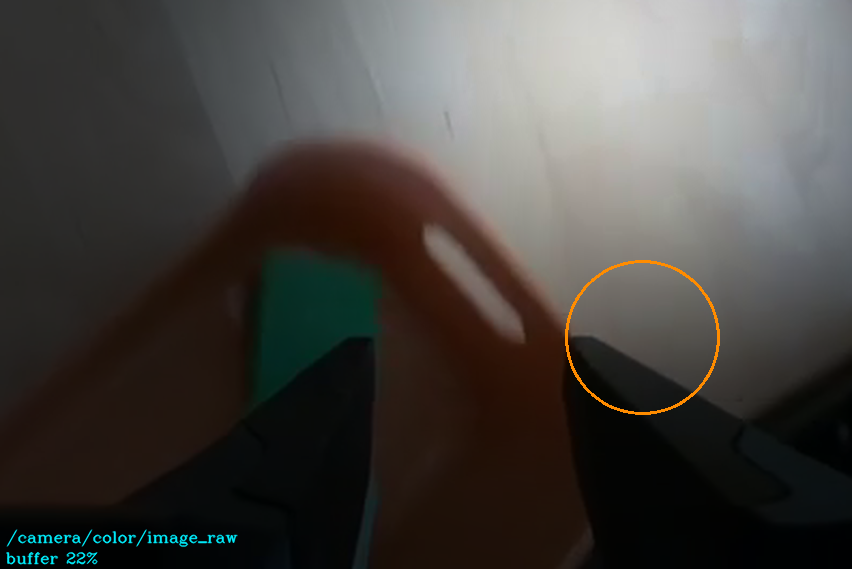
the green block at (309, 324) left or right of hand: Left.
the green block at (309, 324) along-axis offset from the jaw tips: 2.7 inches.
